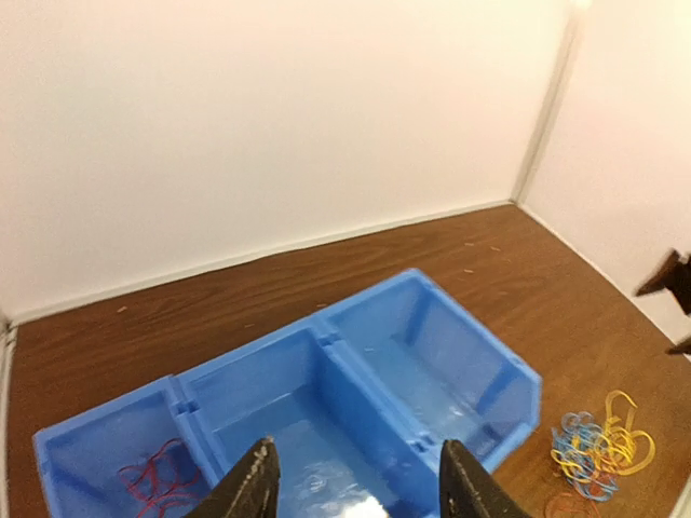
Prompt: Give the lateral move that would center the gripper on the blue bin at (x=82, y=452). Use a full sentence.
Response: In the left-right direction, the blue bin at (x=82, y=452) is displaced from the claw by 10.4 in left.

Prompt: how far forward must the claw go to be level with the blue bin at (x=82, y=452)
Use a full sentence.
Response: Moving straight along its axis, the tool tip reaches the level of the blue bin at (x=82, y=452) after 3.6 in.

